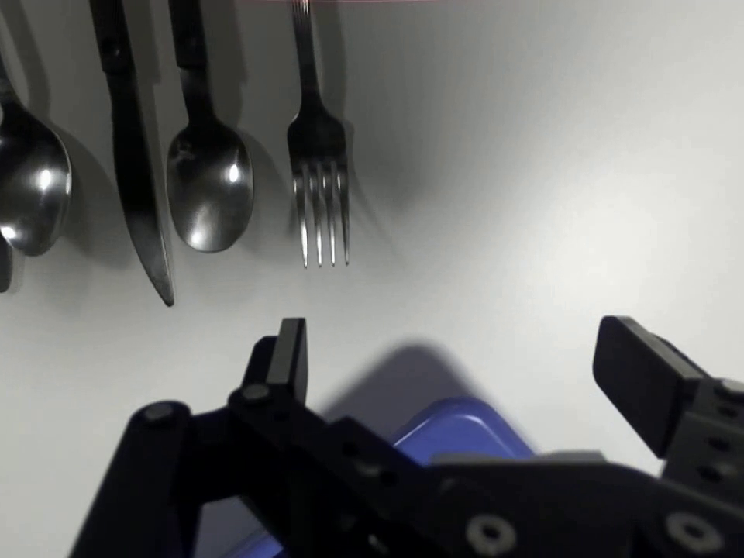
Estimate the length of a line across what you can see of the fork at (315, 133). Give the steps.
True span ≈ 2.7 cm
Endpoints: (286, 135), (345, 131)
Apparent span = √((345 - 286)² + (135 - 131)²) = 59 px
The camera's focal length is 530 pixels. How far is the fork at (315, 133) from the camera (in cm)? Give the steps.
Depth = focal length × true span / apparent span = 530 × 2.7 / 59 = 24.3 cm
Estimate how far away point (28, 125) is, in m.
0.24
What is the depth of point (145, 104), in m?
0.24
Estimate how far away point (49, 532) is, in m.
0.32
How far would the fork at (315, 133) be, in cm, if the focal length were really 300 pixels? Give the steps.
Depth = focal length × true span / apparent span = 300 × 2.7 / 59 = 13.7 cm
